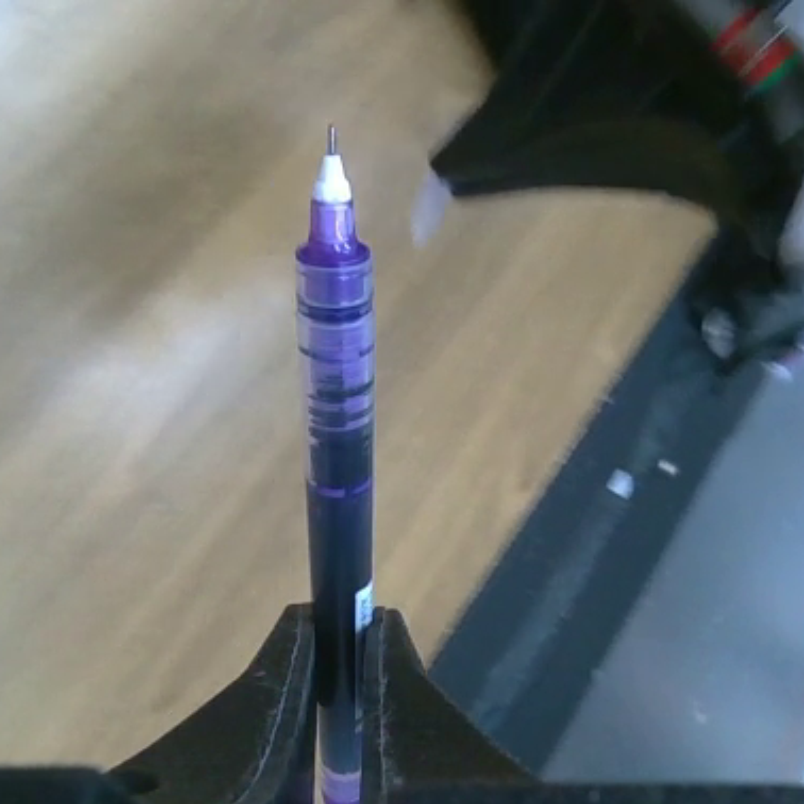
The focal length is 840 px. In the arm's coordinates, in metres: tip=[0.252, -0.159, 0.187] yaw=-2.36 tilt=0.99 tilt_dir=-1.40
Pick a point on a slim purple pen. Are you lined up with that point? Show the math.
Slim purple pen: at (330, 260)
Going straight down, the gripper lands at: (28, 531)
Error right in the image ≈ -0.029 m (measured in the arm's xy plane; from this camera angle, the point appears right of the landing spot)
Error up in the image ≈ 0.054 m
Image right, in the arm's axes = (cos(yaw), sin(yaw)) = (cos(-2.36), sin(-2.36)) = (-0.710, -0.704)
Image up, in the arm's axes = (-sin(yaw), cos(yaw)) = (0.704, -0.710)
Move = error right × image right + error up × image up = -0.029 × (-0.710, -0.704) + 0.054 × (0.704, -0.710) = (0.059, -0.018) m
Goal = tip + move = (0.252, -0.159) + (0.059, -0.018) = (0.311, -0.177) m
Distance to move = √(0.059² + (-0.018)²) = 0.062 m
Lined up (within 0.02 m)? 0.062 ≥ 0.02, so no
